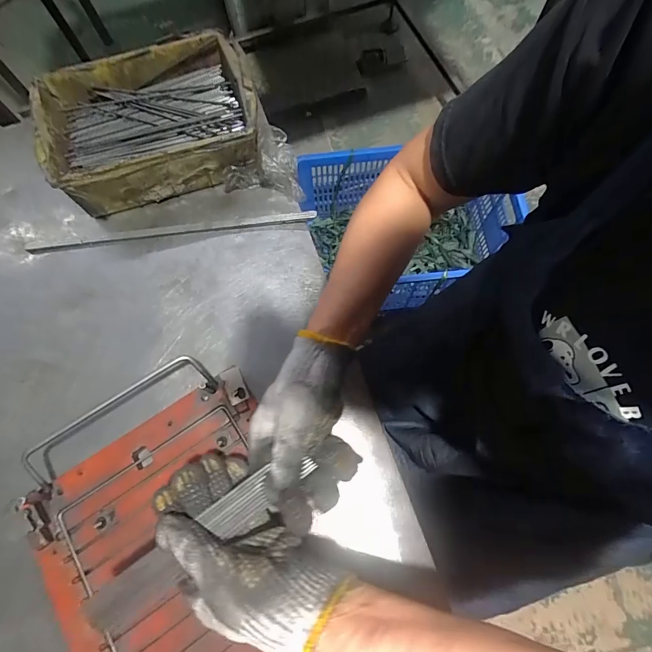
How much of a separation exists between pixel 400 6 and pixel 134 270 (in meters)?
1.629

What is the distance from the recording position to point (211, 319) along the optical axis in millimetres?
430

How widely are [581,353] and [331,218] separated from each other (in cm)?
104.9

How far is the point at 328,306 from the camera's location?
1.069 ft

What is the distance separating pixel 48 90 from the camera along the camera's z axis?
46.5 cm

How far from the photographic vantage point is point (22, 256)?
1.484 feet

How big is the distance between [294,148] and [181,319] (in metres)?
1.165

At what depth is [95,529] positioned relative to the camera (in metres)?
0.345

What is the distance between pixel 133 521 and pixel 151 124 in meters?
0.452

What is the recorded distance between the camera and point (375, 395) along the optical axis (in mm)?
542

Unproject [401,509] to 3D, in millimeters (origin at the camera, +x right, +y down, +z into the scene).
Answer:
(75, 183, 371)

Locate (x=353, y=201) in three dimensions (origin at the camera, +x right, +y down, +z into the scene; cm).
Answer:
(8.7, -40.5, 118.3)

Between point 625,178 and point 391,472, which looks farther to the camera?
point 391,472

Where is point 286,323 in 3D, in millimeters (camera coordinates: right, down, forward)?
(-46, -4, 424)

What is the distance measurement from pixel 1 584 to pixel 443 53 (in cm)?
181.7

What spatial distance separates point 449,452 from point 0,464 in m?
0.547

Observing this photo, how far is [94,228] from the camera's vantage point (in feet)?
1.515

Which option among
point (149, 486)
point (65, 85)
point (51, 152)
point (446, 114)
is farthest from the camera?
point (65, 85)

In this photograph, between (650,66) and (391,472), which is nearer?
(650,66)

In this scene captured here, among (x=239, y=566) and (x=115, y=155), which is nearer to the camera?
(x=239, y=566)

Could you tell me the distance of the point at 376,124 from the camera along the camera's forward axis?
138.0 centimetres

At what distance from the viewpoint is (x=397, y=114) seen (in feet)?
4.525

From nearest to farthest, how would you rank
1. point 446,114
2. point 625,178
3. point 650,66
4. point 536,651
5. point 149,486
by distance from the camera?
point 650,66, point 625,178, point 536,651, point 446,114, point 149,486
